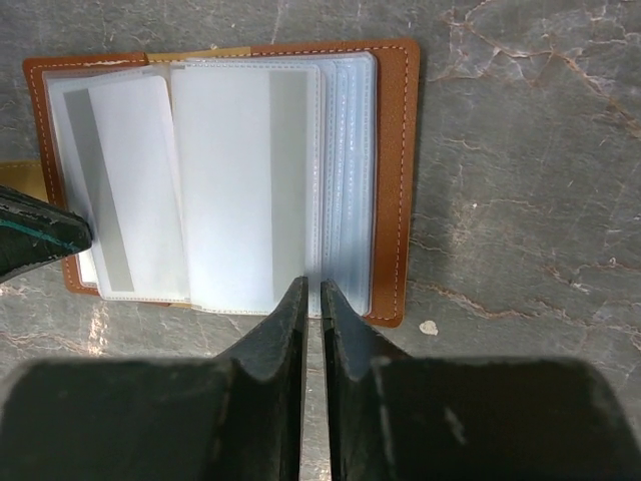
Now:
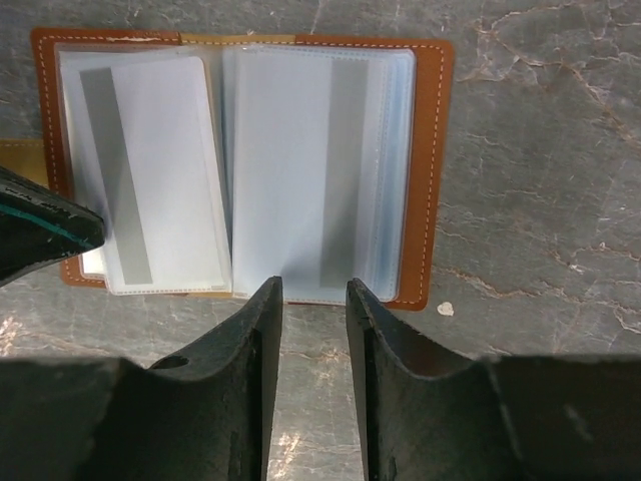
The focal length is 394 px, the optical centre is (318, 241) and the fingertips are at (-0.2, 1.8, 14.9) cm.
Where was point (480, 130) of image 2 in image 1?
[457, 134]
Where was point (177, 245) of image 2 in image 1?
[153, 255]
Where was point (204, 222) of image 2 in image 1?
[172, 235]
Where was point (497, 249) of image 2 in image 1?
[483, 264]
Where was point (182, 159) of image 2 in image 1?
[151, 174]
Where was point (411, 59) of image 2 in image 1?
[369, 63]
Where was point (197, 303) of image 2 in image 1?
[183, 313]
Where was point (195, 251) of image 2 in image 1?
[168, 262]
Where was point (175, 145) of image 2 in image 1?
[144, 160]
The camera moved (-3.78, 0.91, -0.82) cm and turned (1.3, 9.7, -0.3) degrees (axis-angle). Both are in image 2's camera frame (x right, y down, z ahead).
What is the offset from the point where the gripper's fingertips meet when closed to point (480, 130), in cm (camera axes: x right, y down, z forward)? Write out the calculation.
In image 1: (457, 134)
Lens distortion: small
Corrected for the turn = (457, 134) rotated by (-1.3, -9.7, 0.3) degrees = (386, 148)
Disparity in x = 386 - 480 = -94 px
Pixels from centre = 386 - 318 = 68 px
Depth = (focal length × move right - pixels from centre × move ahead) / disparity = (394 × (-3.78) - 68 × (-0.82)) / (-94) = (-1489.32 - (-55.76)) / (-94) = -1433.56 / (-94) = 15.3 cm
Right of the camera = (x - centre x) × depth / focal length = (480 - 318) × 15.3 / 394 = 6.3 cm
Down from the camera = (y - centre y) × depth / focal length = (130 - 241) × 15.3 / 394 = -4.3 cm
Offset = (right, down, depth) - fingertips = (6.3, -4.3, 15.3) - (-0.2, 1.8, 14.9) = (6.5, -6.1, 0.4) cm
Between the fingers? no
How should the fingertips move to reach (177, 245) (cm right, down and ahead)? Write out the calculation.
In image 1: (153, 255)
Lens distortion: small
Corrected for the turn = (153, 255) rotated by (-1.3, -9.7, 0.3) degrees = (67, 265)
Disparity in x = 67 - 177 = -110 px
Pixels from centre = 67 - 318 = -251 px
Depth = (focal length × move right - pixels from centre × move ahead) / disparity = (394 × (-3.78) - (-251) × (-0.82)) / (-110) = (-1489.32 - 205.82) / (-110) = -1695.14 / (-110) = 15.4 cm
Right of the camera = (x - centre x) × depth / focal length = (177 - 318) × 15.4 / 394 = -5.5 cm
Down from the camera = (y - centre y) × depth / focal length = (245 - 241) × 15.4 / 394 = 0.2 cm
Offset = (right, down, depth) - fingertips = (-5.5, 0.2, 15.4) - (-0.2, 1.8, 14.9) = (-5.3, -1.6, 0.5) cm
Between the fingers? no
